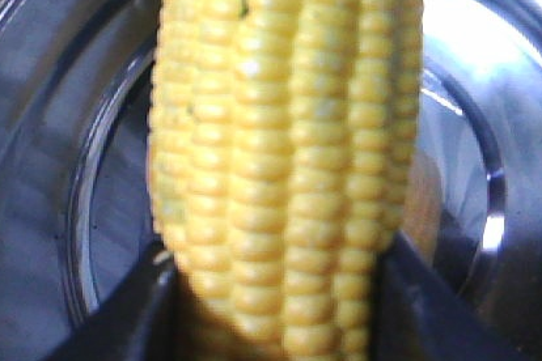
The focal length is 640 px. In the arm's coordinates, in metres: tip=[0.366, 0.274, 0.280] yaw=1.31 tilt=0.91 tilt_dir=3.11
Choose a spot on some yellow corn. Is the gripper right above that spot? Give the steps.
Yellow corn: at (287, 72)
Where the gripper would land: (265, 275)
Offset right in the image ~ 0.015 m
Offset up in the image ~ 0.017 m
Image right, in the arm's axes = (cos(yaw), sin(yaw)) = (cos(1.31), sin(1.31)) = (0.258, 0.966)
Image up, in the arm's axes = (-sin(yaw), cos(yaw)) = (-0.966, 0.258)
Move = offset right * image right + offset up * image up = 0.015 * (0.258, 0.966) + 0.017 * (-0.966, 0.258) = (-0.013, 0.019) m
Goal = tip + move = (0.366, 0.274) + (-0.013, 0.019) = (0.353, 0.293) m
Distance to move = sqrt((-0.013)**2 + 0.019**2) = 0.023 m
Lined up (within 0.02 m)? 0.023 >= 0.02, so no
